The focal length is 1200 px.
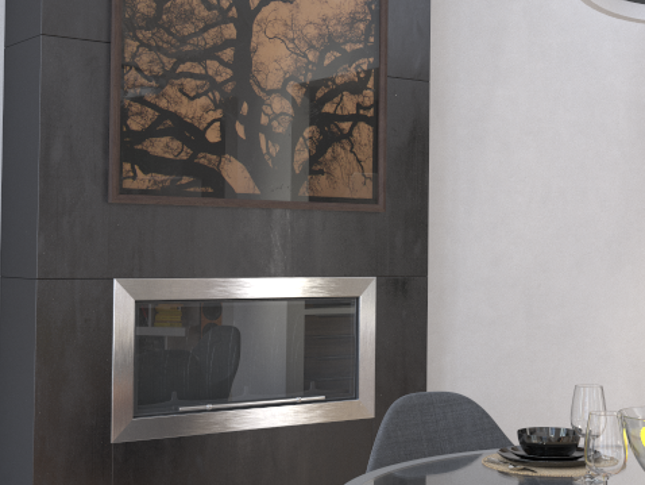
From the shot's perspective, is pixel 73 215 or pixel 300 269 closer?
pixel 73 215

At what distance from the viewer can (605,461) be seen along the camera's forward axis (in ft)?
7.29

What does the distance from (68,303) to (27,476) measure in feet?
1.73

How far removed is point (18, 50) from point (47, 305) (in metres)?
0.81

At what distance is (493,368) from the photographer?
201 inches

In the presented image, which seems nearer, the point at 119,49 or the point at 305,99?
the point at 119,49

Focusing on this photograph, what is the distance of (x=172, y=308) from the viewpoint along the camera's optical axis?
3918mm

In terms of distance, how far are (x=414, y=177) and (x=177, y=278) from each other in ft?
3.41

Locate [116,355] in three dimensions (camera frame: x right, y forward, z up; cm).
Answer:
(-64, 380, -35)

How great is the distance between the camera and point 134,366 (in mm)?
3845

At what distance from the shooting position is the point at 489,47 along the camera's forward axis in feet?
16.7

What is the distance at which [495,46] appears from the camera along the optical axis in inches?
201

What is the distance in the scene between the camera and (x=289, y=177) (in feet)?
13.5

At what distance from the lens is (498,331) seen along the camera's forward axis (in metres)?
5.11

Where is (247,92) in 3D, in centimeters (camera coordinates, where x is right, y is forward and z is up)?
(-25, 404, 50)

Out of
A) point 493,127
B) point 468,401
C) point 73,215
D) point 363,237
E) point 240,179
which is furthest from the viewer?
point 493,127

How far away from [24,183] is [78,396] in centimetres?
67

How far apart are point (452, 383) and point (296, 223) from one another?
3.98ft

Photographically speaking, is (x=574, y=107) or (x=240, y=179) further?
(x=574, y=107)

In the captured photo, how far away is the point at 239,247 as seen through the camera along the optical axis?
13.3ft

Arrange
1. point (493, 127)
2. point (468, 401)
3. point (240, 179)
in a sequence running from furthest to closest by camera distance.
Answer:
1. point (493, 127)
2. point (240, 179)
3. point (468, 401)

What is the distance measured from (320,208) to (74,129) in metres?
0.91

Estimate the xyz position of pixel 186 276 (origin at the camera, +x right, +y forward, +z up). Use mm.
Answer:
(-437, 3935, -109)
